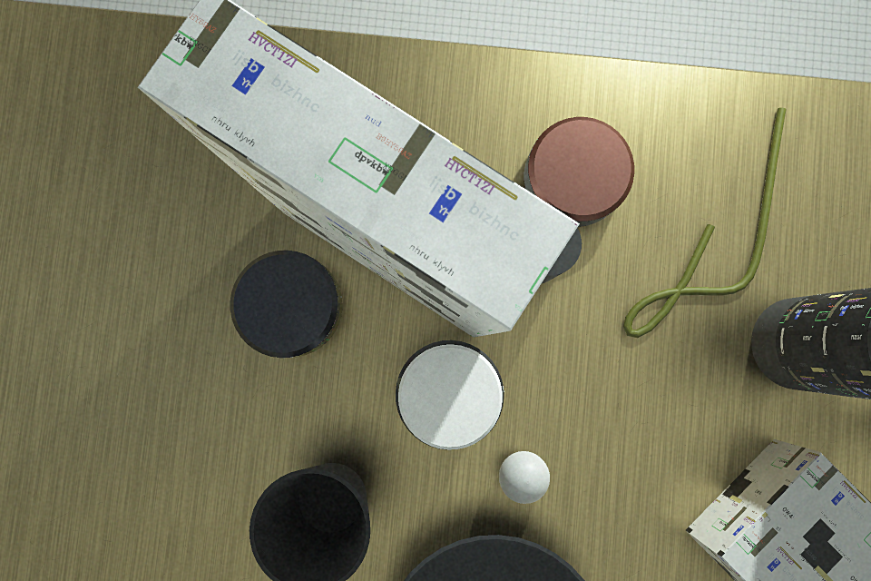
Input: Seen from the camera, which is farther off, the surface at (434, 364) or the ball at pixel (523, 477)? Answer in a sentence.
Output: The ball at pixel (523, 477) is more distant.
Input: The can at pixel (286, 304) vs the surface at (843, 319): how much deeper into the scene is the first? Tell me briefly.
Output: Something like 88 mm.
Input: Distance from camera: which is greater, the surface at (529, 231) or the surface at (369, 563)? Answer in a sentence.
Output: The surface at (369, 563) is farther.
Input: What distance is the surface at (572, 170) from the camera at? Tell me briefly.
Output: About 532 mm from the camera.
